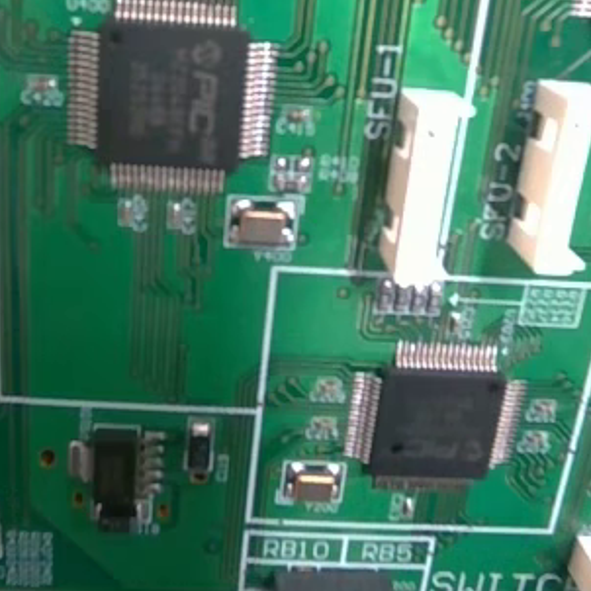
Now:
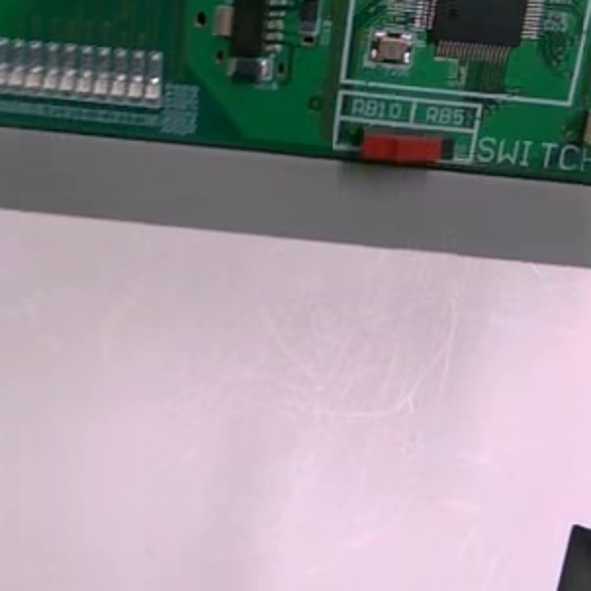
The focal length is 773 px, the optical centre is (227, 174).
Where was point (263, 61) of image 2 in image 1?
[138, 504]
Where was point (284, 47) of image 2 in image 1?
[166, 487]
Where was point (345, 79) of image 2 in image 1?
[252, 518]
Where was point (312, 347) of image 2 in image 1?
hidden
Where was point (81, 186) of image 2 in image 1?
out of view
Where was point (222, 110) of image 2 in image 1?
[86, 558]
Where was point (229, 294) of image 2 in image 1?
hidden
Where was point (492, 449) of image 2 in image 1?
hidden
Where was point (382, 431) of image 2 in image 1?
hidden
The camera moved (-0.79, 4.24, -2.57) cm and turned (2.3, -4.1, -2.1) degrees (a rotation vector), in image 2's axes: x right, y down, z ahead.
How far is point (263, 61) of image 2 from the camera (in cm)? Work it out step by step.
Same point in image 1: (138, 504)
Lens distortion: small
With the camera's turn undone = (138, 504) rotated by (-2.3, 4.1, 2.1) degrees = (180, 537)
Parallax in y = 537 - 61 = 476 px
Pixels from centre = 537 - 174 = 363 px
Depth = (focal length × move down - pixels from centre × move ahead) / parallax = (773 × 4.24 - 363 × (-2.57)) / 476 = (3277.52 - (-932.91)) / 476 = 4210.43 / 476 = 8.8 cm
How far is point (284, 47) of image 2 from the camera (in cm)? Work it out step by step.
Same point in image 1: (166, 487)
Lens distortion: small
With the camera's turn undone = (166, 487) rotated by (-2.3, 4.1, 2.1) degrees = (209, 521)
Parallax in y = 521 - 47 = 474 px
Pixels from centre = 521 - 174 = 347 px
Depth = (focal length × move down - pixels from centre × move ahead) / parallax = (773 × 4.24 - 347 × (-2.57)) / 474 = (3277.52 - (-891.79)) / 474 = 4169.31 / 474 = 8.8 cm
